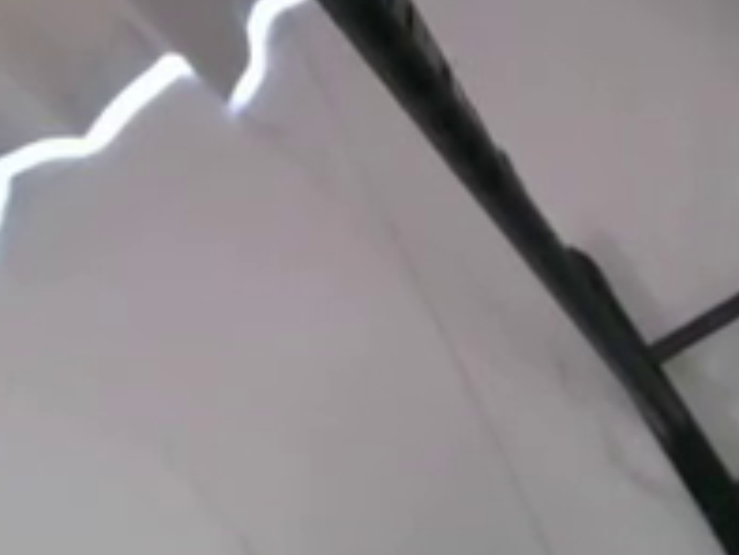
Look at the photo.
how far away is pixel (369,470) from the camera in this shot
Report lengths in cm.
Pixel (369,470) has a depth from the camera of 121.2cm.
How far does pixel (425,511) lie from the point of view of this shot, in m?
The depth of pixel (425,511) is 1.177m.
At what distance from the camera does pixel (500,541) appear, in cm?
Relative to the camera, pixel (500,541) sits at a depth of 114.0cm.
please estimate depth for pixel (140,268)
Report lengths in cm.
Relative to the camera, pixel (140,268) sits at a depth of 140.1cm.
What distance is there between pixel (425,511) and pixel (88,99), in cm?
The real-world distance between pixel (425,511) and pixel (88,99) is approximately 65.0cm.
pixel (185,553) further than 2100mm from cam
no
